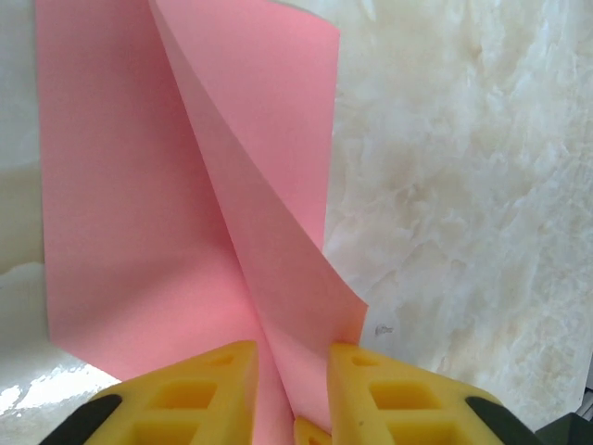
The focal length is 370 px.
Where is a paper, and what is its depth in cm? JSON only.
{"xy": [149, 291], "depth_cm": 11.0}
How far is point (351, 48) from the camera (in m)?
0.140
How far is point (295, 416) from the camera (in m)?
0.142
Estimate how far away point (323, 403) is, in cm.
11.8
